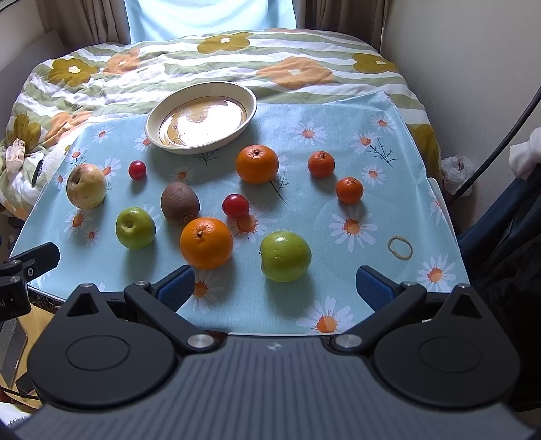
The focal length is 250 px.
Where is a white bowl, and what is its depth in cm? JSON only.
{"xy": [220, 89], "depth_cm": 44.9}
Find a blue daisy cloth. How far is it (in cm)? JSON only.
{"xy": [369, 141], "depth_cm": 39.5}
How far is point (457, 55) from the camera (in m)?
0.611
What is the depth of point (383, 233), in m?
0.305
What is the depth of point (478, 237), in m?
0.337
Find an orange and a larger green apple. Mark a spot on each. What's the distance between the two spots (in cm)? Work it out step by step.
Orange: pixel (205, 239), depth ~ 25.3 cm
Larger green apple: pixel (286, 256), depth ~ 24.2 cm
Difference across the image ~ 8.4 cm
Depth difference = 25.3 - 24.2 = 1.1 cm
Total distance = sqrt(difference across the image**2 + depth difference**2) = sqrt(8.4**2 + 1.1**2) = 8.5 cm
